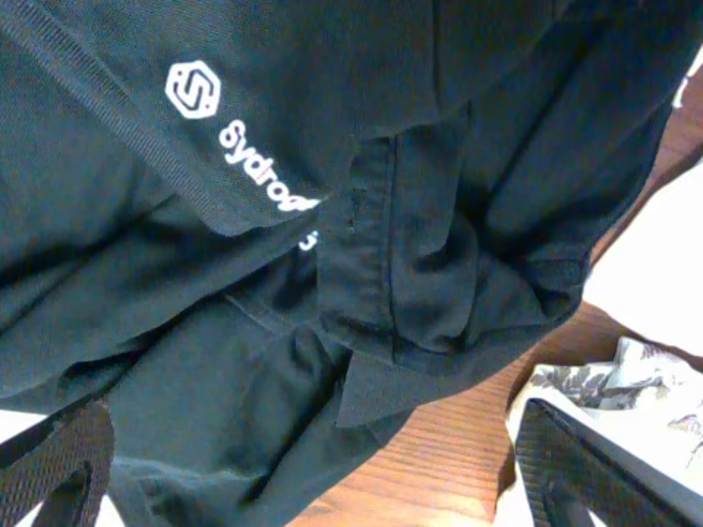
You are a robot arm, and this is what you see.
<question>Hey, which is nearer the camera, the spot at (x=686, y=374) or the spot at (x=134, y=287)? Answer in a sentence.</question>
<answer>Between the spot at (x=134, y=287) and the spot at (x=686, y=374), the nearer to the camera turns out to be the spot at (x=134, y=287).</answer>
<question>The collar at pixel (x=407, y=264) further away than the spot at (x=582, y=387)?</question>
<answer>no</answer>
<question>distance camera the spot at (x=340, y=325)
Answer in a sentence.</question>
<answer>From where the picture was taken, the spot at (x=340, y=325) is about 0.191 m away.</answer>
<question>The spot at (x=340, y=325) from the collar at pixel (x=407, y=264), distance? Answer in a sentence.</question>
<answer>The estimated distance from the collar at pixel (x=407, y=264) to the spot at (x=340, y=325) is 0.037 m.</answer>
